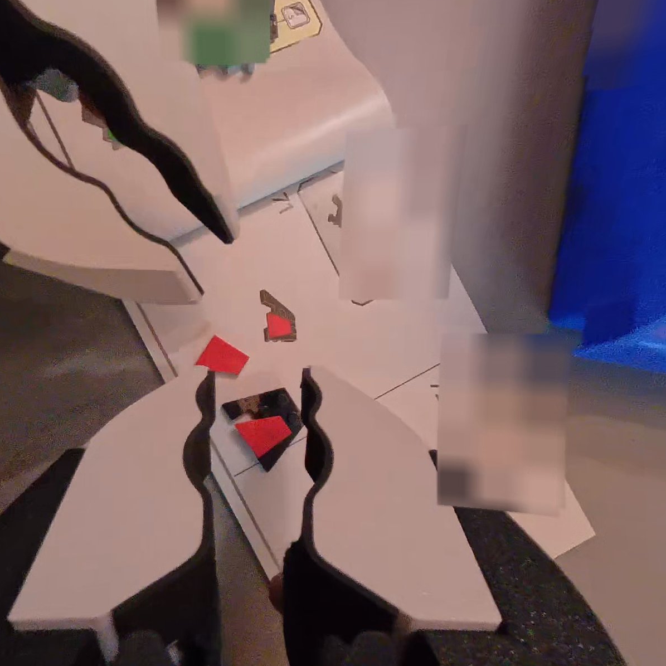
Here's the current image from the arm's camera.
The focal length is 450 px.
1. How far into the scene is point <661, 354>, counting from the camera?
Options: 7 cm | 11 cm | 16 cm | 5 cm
16 cm
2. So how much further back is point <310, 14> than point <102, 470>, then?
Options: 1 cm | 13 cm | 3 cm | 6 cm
13 cm
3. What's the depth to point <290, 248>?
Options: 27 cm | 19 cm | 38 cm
19 cm
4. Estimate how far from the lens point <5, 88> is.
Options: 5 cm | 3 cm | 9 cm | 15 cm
9 cm
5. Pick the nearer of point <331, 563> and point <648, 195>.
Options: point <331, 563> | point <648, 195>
point <331, 563>
